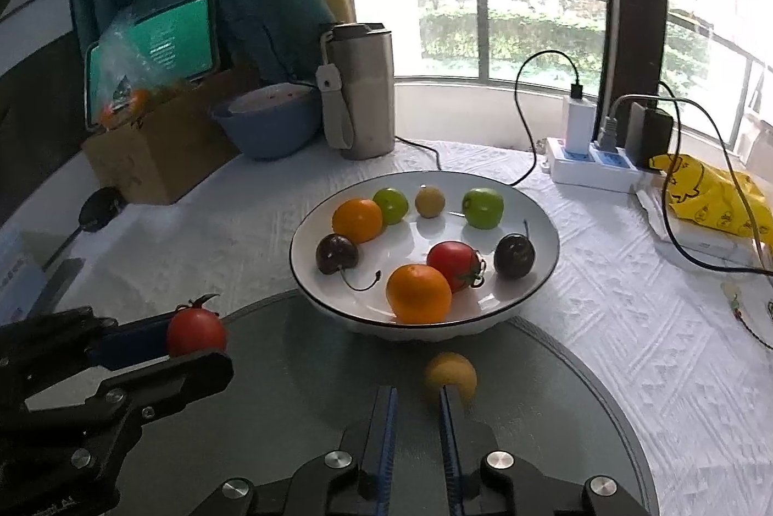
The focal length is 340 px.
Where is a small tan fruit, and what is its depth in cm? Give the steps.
Position in the image: (451, 372)
Edges: (424, 372), (476, 382)
Apparent size = sqrt((476 - 424)^2 + (382 - 372)^2) = 53 px
Real size ≈ 2.5 cm
Distance = focal length * real size / apparent size = 340 * 2.5 / 53 = 16.0 cm
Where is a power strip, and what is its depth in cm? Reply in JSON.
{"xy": [591, 166], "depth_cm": 29.1}
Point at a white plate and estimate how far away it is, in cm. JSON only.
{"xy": [421, 234], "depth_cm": 25.5}
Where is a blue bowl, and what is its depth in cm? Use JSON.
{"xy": [267, 122], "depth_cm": 33.6}
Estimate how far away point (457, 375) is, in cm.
14.9
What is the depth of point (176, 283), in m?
0.247
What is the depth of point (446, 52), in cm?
146.6
